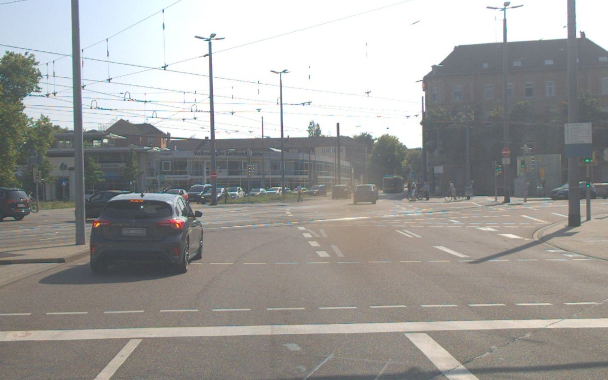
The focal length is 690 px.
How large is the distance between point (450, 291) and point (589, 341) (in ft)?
11.0

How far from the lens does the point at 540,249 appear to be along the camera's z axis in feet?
61.3

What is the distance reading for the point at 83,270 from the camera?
42.6 feet

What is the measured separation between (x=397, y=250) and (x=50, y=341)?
39.6ft

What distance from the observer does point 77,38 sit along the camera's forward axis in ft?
57.8

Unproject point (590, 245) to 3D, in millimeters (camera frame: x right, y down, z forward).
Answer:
(7687, 1424, 19004)

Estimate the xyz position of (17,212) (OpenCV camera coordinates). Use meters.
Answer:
(-14.93, 1.12, 35.51)

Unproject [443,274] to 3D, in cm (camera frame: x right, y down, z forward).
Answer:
(251, 146, 1269)

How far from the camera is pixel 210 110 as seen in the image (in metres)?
59.0

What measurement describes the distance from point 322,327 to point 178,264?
16.2ft

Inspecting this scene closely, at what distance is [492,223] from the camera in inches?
1125

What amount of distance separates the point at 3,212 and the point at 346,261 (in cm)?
2647

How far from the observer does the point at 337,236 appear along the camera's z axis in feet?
73.2

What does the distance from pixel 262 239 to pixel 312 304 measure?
11789 millimetres

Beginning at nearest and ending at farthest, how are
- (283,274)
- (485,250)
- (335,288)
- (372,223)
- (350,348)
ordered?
1. (350,348)
2. (335,288)
3. (283,274)
4. (485,250)
5. (372,223)

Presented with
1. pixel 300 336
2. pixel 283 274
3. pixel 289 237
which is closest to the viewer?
pixel 300 336

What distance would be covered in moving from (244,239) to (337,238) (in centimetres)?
290

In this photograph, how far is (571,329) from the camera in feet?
25.8

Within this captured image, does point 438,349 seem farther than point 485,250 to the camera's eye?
No

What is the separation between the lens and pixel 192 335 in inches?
289

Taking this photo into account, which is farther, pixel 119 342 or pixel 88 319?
pixel 88 319

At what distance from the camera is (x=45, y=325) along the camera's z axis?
765 centimetres

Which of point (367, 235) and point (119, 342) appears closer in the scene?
point (119, 342)
